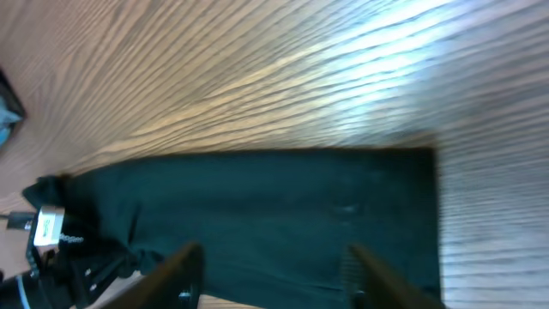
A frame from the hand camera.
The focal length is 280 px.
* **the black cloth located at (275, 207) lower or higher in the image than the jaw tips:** higher
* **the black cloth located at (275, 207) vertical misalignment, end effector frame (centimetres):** down by 8
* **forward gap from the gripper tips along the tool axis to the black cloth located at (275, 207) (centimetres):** 13
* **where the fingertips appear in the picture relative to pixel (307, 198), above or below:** below
